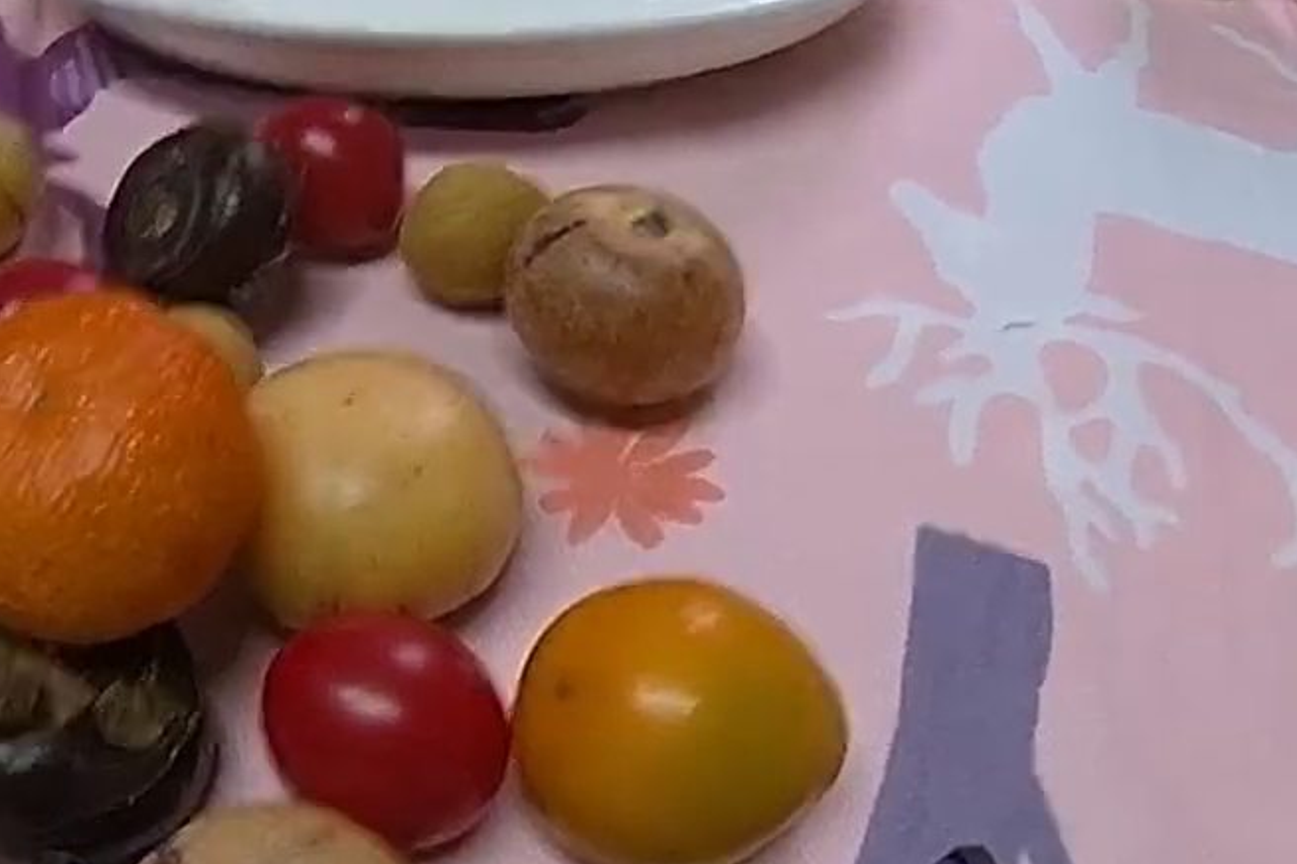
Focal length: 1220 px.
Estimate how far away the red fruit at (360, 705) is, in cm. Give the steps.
Physical size ~ 3.2 cm
Opposite edges: (273, 660), (503, 780)
Size in the image = sqrt((503 - 273)**2 + (780 - 660)**2) = 259 px
Distance from the camera = focal length * physical size / size in the image = 1220 * 3.2 / 259 = 15.1 cm
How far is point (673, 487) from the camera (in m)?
0.199
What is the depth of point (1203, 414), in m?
0.209
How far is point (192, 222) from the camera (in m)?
0.199
